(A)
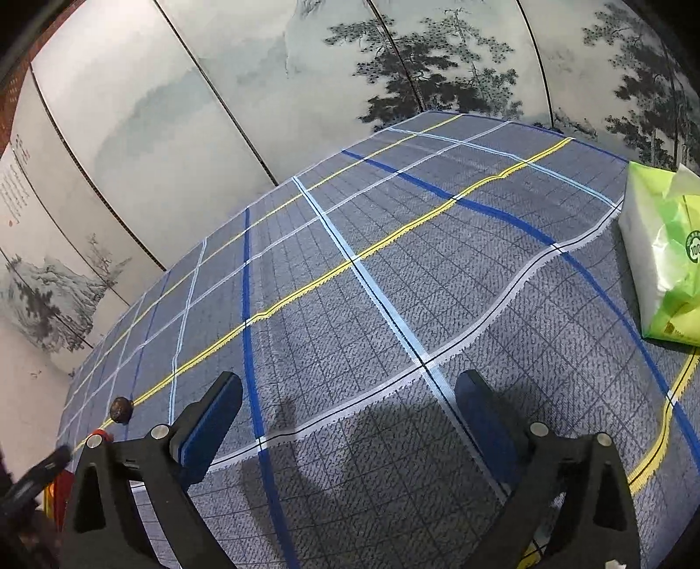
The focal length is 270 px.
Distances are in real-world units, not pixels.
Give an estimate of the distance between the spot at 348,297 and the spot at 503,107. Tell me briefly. Best guess: 872mm.
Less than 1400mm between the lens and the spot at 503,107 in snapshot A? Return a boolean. True
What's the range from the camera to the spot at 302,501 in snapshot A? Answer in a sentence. I'd say 105mm.
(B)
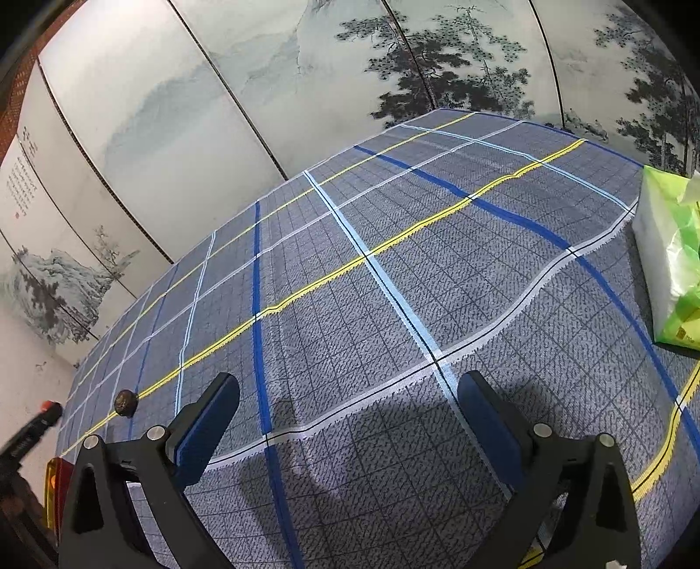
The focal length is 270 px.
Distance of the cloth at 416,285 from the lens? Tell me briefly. Maybe 168mm.
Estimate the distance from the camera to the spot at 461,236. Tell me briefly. Estimated at 178mm.
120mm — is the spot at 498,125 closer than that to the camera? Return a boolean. False
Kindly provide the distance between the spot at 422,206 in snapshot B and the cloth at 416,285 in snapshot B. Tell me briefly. Somewhere around 92mm.
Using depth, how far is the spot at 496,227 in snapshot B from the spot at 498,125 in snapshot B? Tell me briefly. 261mm or so.
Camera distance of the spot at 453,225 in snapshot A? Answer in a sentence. The camera is 189mm from the spot at 453,225 in snapshot A.
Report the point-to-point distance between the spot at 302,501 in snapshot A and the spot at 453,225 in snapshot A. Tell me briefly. 205mm or so.
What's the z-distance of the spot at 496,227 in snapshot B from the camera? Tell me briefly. About 167mm from the camera.
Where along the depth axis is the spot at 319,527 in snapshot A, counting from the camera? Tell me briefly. Depth: 93mm.
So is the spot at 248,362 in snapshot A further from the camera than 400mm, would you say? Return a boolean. False
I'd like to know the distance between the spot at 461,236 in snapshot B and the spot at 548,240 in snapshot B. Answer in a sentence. That's roughly 64mm.
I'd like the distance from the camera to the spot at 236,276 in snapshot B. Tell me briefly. About 294mm.
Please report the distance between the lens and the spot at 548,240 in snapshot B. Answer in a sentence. The spot at 548,240 in snapshot B sits about 138mm away.
